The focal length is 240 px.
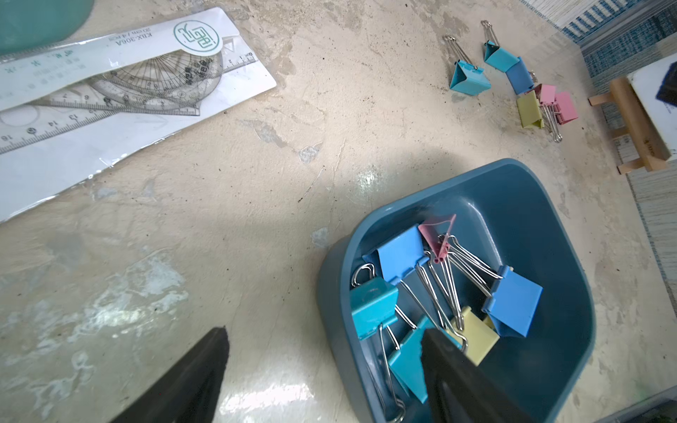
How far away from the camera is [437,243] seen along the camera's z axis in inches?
7.96

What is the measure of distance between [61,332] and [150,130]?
0.112 meters

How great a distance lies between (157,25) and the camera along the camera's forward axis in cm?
16.8

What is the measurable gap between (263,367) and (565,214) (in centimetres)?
44.8

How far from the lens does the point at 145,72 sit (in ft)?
0.518

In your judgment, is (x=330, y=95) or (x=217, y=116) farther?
(x=330, y=95)

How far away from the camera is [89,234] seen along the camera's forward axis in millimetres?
130

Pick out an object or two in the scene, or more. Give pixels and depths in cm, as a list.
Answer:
- binder clips (399,252): 19.5 cm
- storage box (542,226): 22.3 cm

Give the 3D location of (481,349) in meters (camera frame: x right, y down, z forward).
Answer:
(0.128, 0.114, 0.201)

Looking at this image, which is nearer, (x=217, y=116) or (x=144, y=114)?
(x=144, y=114)

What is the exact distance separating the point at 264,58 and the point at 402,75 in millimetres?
156

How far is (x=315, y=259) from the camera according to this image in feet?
0.589

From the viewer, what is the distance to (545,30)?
521 mm

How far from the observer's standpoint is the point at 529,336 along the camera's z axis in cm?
21.4

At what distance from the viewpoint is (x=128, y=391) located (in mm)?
122

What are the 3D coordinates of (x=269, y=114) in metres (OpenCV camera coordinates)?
(-0.050, -0.070, 0.192)

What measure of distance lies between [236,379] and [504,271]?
9.22 inches

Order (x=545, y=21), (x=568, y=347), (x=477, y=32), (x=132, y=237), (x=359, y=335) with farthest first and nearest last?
(x=545, y=21) → (x=477, y=32) → (x=568, y=347) → (x=359, y=335) → (x=132, y=237)
